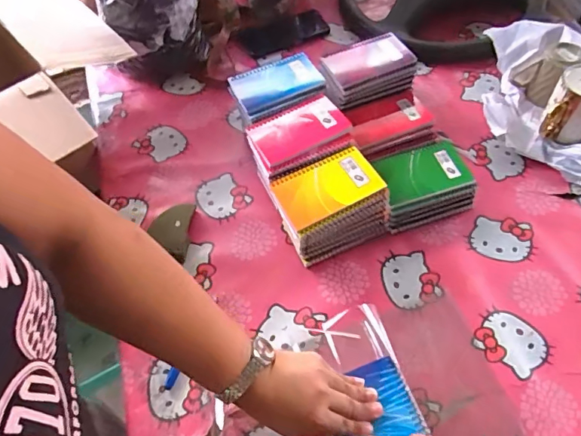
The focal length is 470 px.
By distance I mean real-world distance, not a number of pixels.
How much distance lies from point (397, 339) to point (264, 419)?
207 millimetres

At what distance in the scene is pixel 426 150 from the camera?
0.669 meters

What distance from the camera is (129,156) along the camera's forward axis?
76.3 centimetres

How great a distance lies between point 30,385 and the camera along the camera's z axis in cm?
25.2

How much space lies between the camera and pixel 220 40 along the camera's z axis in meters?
0.886

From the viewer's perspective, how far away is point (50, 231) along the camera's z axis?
349 mm

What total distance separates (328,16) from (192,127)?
368 millimetres

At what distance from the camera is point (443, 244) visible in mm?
637

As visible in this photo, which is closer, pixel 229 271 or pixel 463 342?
pixel 463 342

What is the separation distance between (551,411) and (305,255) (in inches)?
13.57

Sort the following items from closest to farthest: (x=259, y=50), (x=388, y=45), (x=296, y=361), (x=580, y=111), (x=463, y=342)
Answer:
(x=296, y=361) → (x=463, y=342) → (x=580, y=111) → (x=388, y=45) → (x=259, y=50)

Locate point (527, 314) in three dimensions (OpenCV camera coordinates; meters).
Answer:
(0.301, 0.122, 0.577)

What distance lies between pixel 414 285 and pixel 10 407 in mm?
481

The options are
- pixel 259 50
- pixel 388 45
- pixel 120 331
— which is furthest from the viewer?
pixel 259 50

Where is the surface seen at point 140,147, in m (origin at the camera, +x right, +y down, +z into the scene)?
(-0.243, -0.116, 0.787)

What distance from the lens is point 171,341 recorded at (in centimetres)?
41.1

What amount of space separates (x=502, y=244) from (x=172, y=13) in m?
0.628

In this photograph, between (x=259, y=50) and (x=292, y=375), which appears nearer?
(x=292, y=375)

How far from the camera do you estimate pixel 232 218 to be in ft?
2.285

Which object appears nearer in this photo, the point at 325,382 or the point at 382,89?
the point at 325,382

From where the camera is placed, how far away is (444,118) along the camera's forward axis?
76.0cm

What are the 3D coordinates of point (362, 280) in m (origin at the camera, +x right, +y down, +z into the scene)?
(0.097, 0.083, 0.625)

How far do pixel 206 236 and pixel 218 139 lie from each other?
0.604 ft
